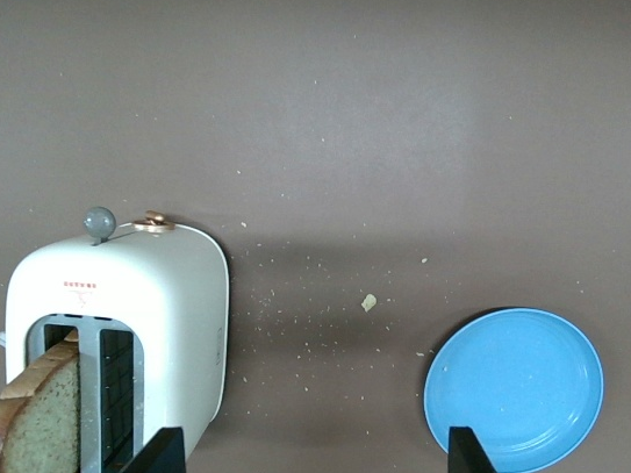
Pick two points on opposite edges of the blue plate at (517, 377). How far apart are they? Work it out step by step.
True size ≈ 19.3 cm
Opposite edges: (436, 355), (594, 422)
Apparent size = sqrt((594 - 436)^2 + (422 - 355)^2) = 172 px
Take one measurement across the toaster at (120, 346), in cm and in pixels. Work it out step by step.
True size ≈ 18.8 cm
Opposite edges: (4, 343), (225, 349)
Apparent size = sqrt((225 - 4)^2 + (349 - 343)^2) = 221 px
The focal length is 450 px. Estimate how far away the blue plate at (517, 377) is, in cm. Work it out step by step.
Distance = focal length * true size / apparent size = 450 * 19.3 / 172 = 50.5 cm
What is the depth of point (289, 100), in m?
0.457
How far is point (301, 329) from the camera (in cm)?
50.2
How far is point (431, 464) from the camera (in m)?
0.534
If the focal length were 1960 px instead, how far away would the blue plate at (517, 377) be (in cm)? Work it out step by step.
Distance = focal length * true size / apparent size = 1960 * 19.3 / 172 = 219.9 cm
